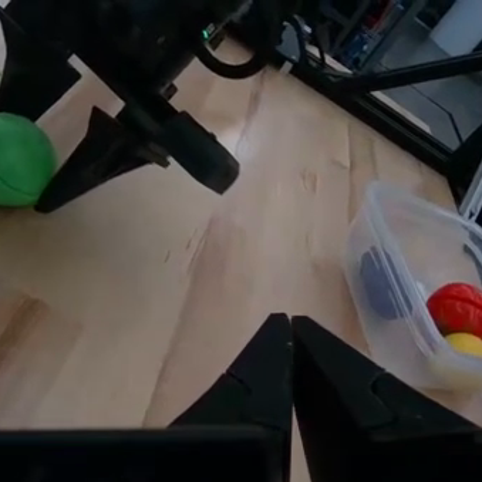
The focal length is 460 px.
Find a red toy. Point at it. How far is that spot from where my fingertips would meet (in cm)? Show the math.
Where the fingertips would meet: at (292, 340), depth ≈ 11.0 cm
Red toy: at (459, 306), depth ≈ 38.2 cm
Forward = object depth - fingertip depth = 38.2 - 11.0 = 27.2 cm
Right of the fingertips ≈ 16.5 cm
Down from the fingertips ≈ 1.9 cm
Distance = sqrt(forward^2 + right^2 + down^2) = sqrt(27.2^2 + 16.5^2 + 1.9^2) = 31.9 cm
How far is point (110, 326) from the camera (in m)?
0.253
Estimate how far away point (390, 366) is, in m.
0.340
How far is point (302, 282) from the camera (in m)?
0.367
